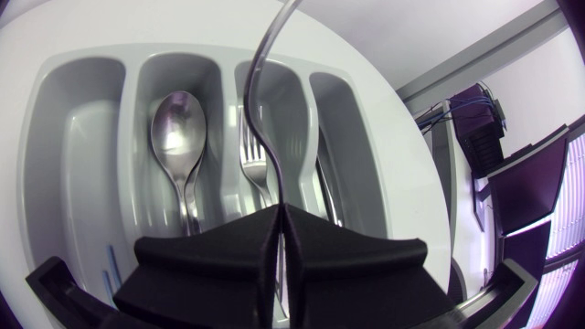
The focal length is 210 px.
### distance camera point <301, 171>
Use mm. Tell me briefly.
The picture puts point <301, 171> at a depth of 166 millimeters.

### Is the gap between the camera and the fork near <251, 155> smaller than 80 millimeters?
Nope.

### Distance of the spoon near <179, 128> from camera < 80 millimeters?
Nope.

### Camera distance of point <424, 78>? Use mm. Use a full sentence.
The estimated depth of point <424, 78> from the camera is 362 millimeters.

### So how far is the spoon near <179, 128> from point <145, 79>? Use mm. Use a full sentence.
The distance of the spoon near <179, 128> from point <145, 79> is about 43 millimeters.

